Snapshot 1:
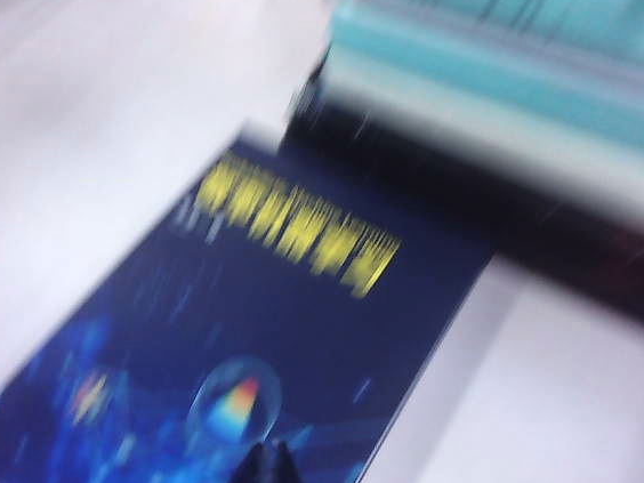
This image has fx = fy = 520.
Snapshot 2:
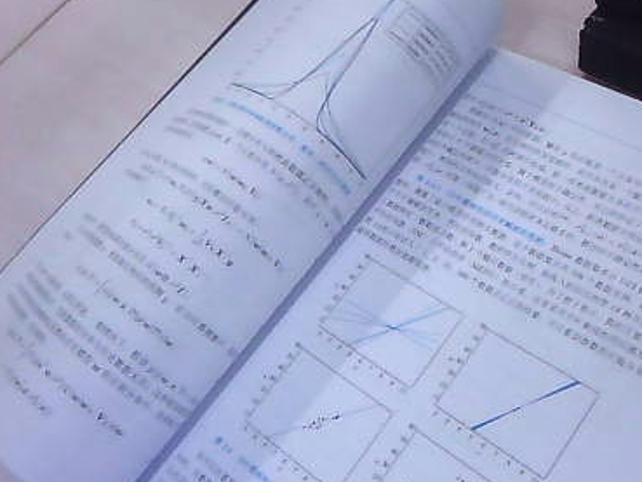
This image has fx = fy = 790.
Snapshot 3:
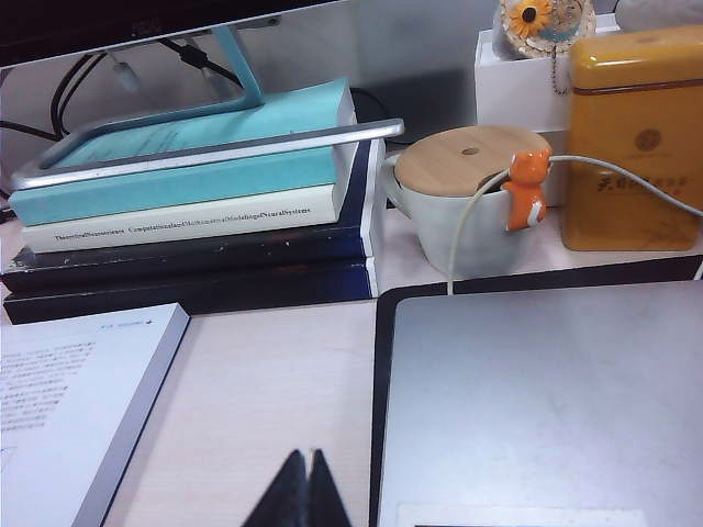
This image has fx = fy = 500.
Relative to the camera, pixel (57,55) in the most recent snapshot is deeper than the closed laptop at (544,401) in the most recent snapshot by 15 centimeters.
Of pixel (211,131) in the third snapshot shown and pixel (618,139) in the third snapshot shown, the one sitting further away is pixel (211,131) in the third snapshot shown.
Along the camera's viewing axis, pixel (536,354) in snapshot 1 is 30 centimeters out.
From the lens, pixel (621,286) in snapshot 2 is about 29 centimeters away.
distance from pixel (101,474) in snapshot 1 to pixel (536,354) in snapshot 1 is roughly 24 centimeters
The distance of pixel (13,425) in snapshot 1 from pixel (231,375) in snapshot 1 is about 12 centimeters.
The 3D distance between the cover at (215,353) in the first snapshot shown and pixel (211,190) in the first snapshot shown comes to 12 centimeters.
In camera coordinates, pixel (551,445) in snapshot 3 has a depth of 21 centimeters.
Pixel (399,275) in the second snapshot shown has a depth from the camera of 32 centimeters.
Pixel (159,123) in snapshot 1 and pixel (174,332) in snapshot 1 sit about 19 centimeters from each other.
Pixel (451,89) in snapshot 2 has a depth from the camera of 34 centimeters.
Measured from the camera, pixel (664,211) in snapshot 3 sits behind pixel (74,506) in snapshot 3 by 9 centimeters.
